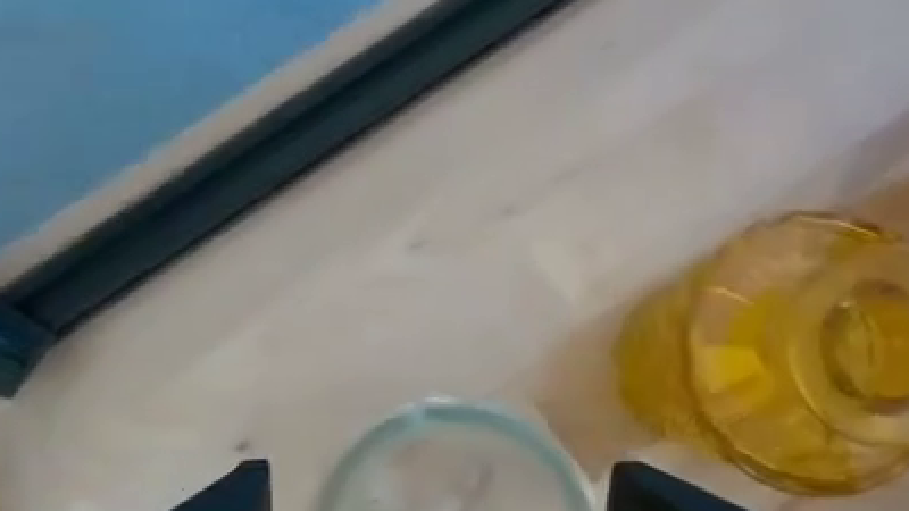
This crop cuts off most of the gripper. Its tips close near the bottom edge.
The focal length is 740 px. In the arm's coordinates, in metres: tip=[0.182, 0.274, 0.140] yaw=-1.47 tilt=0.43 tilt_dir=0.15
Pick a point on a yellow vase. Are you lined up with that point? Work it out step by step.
Yellow vase: pixel (807, 355)
Going straight down, the gripper lands at: (412, 451)
Offset right in the image ≈ 0.085 m
Offset up in the image ≈ 0.026 m
Image right, in the arm's axes = (cos(yaw), sin(yaw)) = (cos(-1.47), sin(-1.47)) = (0.101, -0.995)
Image up, in the arm's axes = (-sin(yaw), cos(yaw)) = (0.995, 0.101)
Move = offset right · image right + offset up · image up = 0.085 · (0.101, -0.995) + 0.026 · (0.995, 0.101) = (0.034, -0.082) m
New position = tip + move = (0.182, 0.274) + (0.034, -0.082) = (0.216, 0.192) m
Length of the move = √(0.034² + (-0.082)²) = 0.089 m
Lined up (within 0.02 m)? 0.089 ≥ 0.02, so no
